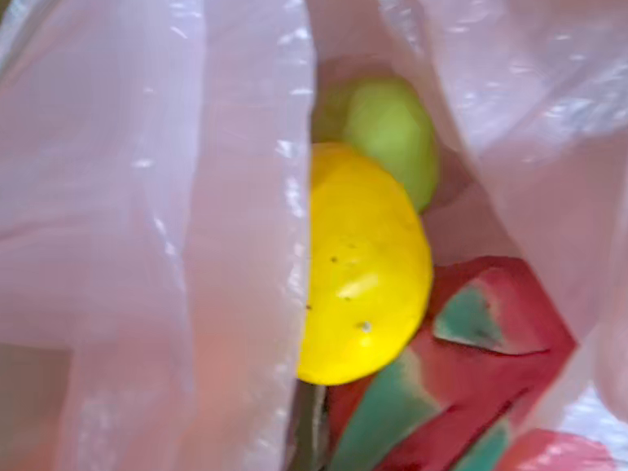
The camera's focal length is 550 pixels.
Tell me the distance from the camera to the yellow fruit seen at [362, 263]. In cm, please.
17.2 centimeters.
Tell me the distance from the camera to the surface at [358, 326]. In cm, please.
17.6 centimeters.
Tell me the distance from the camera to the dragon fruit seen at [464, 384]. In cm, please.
20.3 centimeters.
